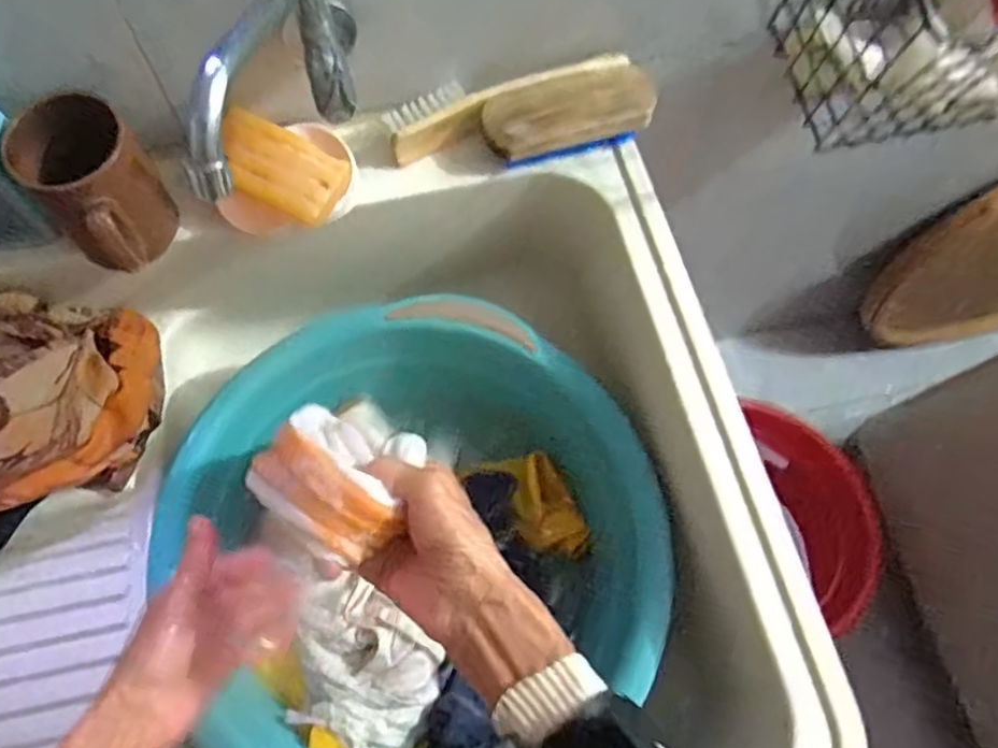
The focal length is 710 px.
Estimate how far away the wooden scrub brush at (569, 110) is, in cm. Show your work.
Edge pixels: (480, 131), (655, 87)
Actual size parallel to the image plane ≈ 14.4 cm
Size in the image = √((655 − 480)² + (131 − 87)²) = 180 px
Depth = focal length × actual size / size in the image = 710 × 14.4 / 180 = 56.8 cm
